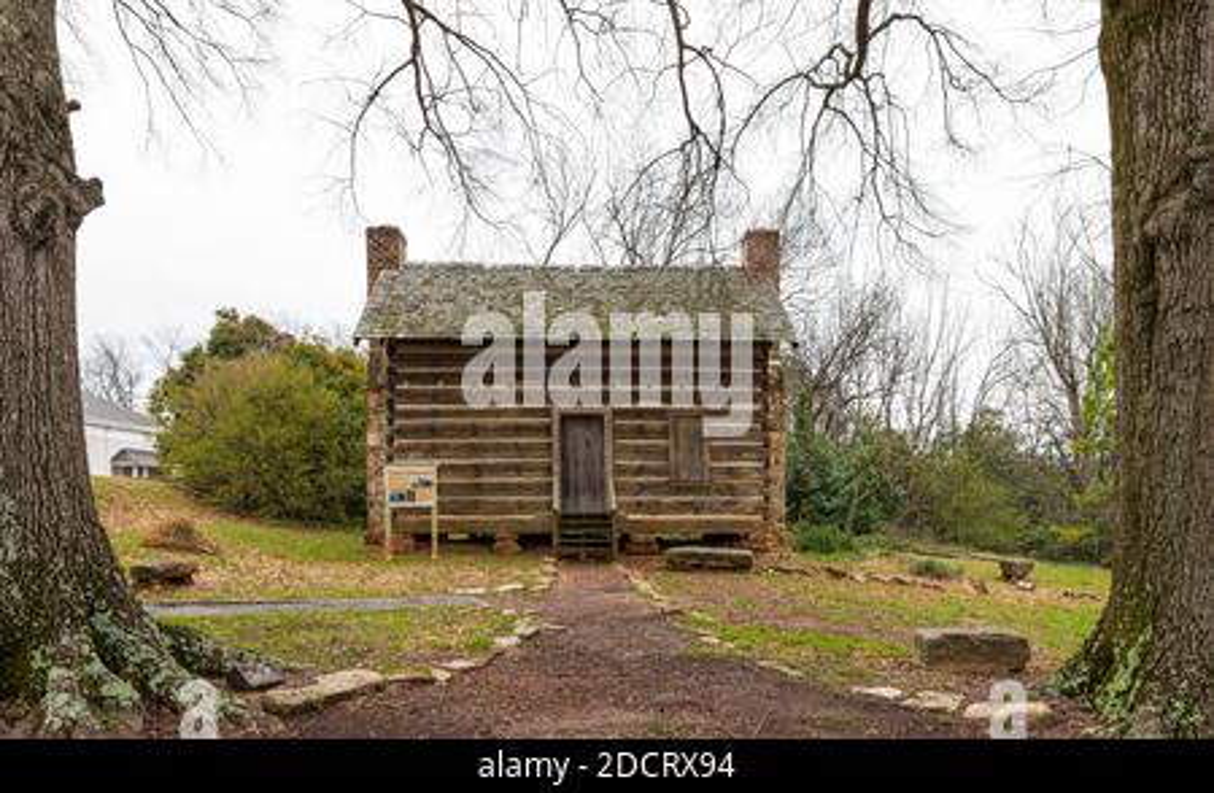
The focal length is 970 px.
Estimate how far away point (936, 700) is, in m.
5.902
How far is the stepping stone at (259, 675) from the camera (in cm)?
571.9
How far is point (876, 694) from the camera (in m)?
6.203
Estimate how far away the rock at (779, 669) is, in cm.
699.2
